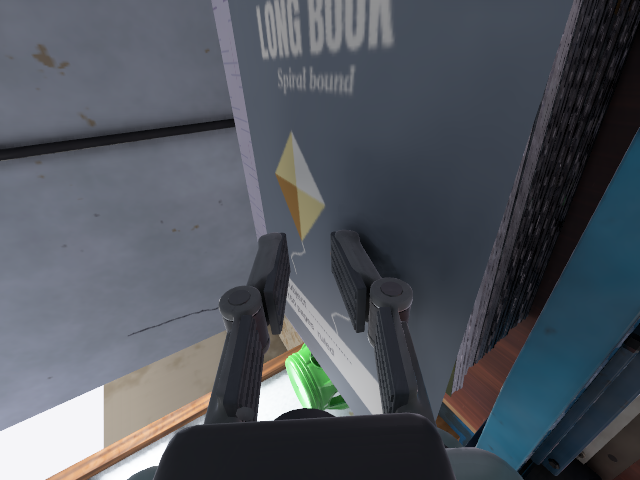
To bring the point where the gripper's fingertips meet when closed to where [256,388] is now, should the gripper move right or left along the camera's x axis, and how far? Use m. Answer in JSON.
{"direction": "left", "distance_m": 0.017}

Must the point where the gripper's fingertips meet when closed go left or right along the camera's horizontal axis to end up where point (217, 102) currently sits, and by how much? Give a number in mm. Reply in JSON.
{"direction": "left", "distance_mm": 141}

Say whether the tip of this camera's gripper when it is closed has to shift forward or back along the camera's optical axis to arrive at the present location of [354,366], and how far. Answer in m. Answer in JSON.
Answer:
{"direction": "forward", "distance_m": 0.058}

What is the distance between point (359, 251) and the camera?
124 mm

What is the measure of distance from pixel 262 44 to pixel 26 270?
446 millimetres

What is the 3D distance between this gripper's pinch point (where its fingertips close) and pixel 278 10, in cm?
12.5

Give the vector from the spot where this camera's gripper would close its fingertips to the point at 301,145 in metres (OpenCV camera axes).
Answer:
(-0.008, -0.066, 0.024)

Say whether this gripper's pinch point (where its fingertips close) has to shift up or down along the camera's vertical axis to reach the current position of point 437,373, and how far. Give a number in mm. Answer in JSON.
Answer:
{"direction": "down", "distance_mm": 43}

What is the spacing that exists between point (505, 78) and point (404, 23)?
0.118 feet

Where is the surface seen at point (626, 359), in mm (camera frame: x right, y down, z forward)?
(206, 80, 192)

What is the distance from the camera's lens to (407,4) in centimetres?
8.0

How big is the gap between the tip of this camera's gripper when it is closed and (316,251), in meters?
0.053

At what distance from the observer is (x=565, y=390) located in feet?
0.536

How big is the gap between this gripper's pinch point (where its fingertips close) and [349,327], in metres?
0.066

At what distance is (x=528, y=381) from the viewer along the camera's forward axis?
7.16 inches

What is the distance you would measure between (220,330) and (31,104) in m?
0.477

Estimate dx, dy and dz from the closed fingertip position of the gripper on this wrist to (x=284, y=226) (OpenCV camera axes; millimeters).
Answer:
(-26, -24, 91)

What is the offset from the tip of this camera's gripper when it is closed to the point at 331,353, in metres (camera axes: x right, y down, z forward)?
(0.012, 0.077, 0.090)

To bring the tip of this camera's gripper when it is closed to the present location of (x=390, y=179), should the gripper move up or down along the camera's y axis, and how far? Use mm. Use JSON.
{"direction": "up", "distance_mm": 36}

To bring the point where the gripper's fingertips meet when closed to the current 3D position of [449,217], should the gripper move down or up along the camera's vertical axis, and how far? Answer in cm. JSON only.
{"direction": "up", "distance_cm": 2.0}
